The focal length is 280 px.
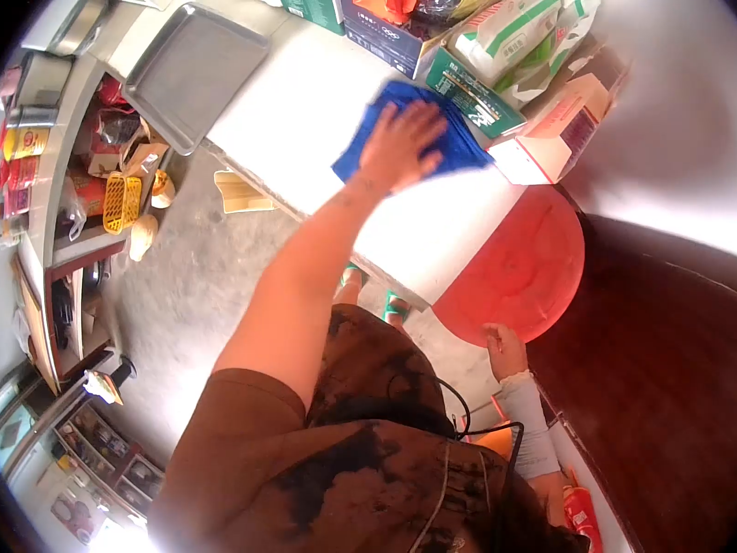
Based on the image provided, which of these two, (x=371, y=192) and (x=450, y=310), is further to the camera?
(x=450, y=310)

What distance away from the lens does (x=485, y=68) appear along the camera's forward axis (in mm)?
284

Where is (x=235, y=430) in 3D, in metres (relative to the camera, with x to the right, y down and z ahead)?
(-0.086, 0.097, 0.146)

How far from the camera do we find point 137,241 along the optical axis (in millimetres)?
1118

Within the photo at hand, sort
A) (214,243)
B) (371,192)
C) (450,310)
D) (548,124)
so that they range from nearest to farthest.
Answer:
(548,124), (371,192), (450,310), (214,243)

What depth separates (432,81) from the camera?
15.51 inches

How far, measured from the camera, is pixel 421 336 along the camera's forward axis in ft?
4.342

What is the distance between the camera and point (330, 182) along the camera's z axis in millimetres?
485

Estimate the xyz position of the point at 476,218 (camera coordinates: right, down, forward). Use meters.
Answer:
(0.195, -0.105, 0.480)

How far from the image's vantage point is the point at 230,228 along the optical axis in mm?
1192

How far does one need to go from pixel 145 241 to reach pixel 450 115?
57.84 inches

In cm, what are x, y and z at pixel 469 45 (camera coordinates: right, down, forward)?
(12.8, -30.6, 26.3)

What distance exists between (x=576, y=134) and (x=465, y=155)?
0.204 metres

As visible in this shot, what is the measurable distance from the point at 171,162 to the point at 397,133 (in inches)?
49.43

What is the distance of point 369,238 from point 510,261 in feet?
1.482

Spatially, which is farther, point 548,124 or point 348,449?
point 548,124

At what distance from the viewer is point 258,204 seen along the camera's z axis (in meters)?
1.150

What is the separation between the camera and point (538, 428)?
36.5 centimetres

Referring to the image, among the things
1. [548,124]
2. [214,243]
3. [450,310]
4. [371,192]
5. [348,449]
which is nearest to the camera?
[348,449]

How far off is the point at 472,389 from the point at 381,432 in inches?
50.97

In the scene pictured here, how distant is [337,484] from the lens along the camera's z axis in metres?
0.172

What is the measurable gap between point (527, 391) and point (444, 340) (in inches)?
36.57
